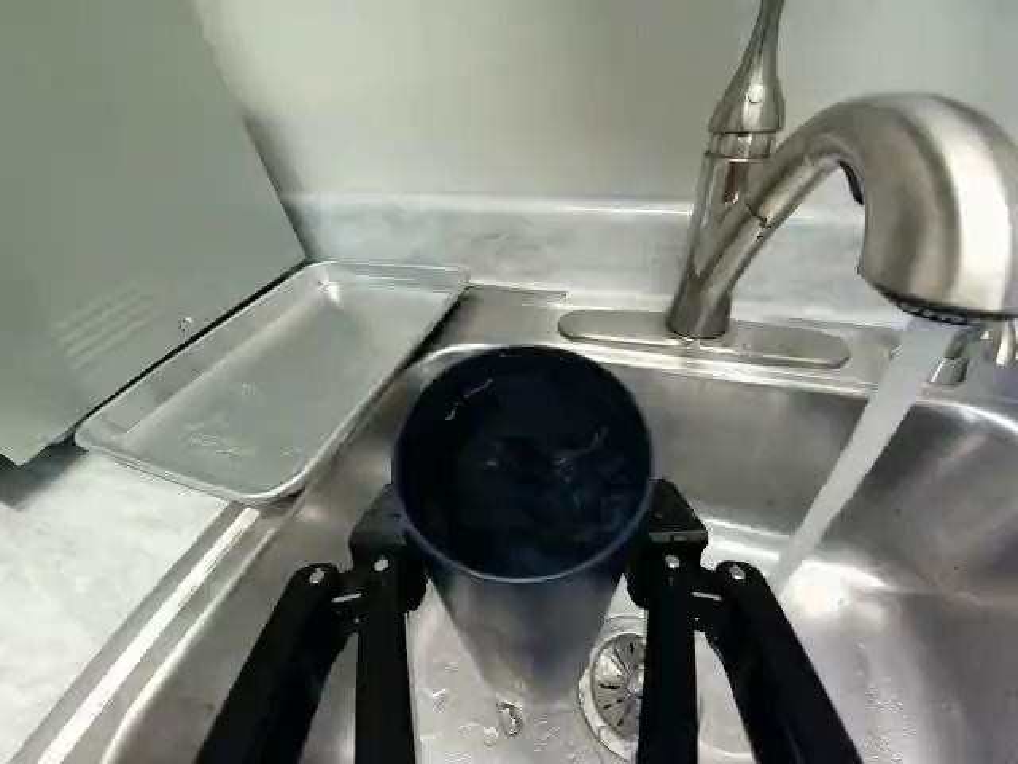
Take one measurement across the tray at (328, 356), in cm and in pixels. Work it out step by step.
Physical span ~ 33.9 cm
Opposite edges: (160, 475), (457, 267)
Span in the image = sqrt((457 - 160)**2 + (475 - 267)**2) = 363 px
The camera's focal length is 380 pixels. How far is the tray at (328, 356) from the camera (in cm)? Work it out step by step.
Distance from the camera = focal length * physical span / span in the image = 380 * 33.9 / 363 = 35.5 cm
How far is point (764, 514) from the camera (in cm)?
40.7
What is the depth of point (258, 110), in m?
0.446
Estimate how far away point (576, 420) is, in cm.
14.7
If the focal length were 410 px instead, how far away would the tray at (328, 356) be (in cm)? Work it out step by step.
Distance from the camera = focal length * physical span / span in the image = 410 * 33.9 / 363 = 38.3 cm
